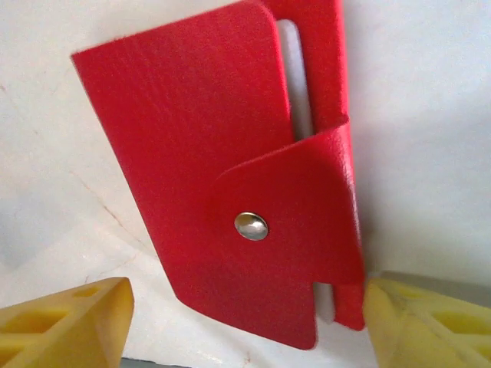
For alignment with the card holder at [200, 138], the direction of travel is left.
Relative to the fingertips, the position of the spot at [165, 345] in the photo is lower.
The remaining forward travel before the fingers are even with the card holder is 11mm.
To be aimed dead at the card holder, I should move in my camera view up.
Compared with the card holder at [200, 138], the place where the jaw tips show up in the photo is lower.
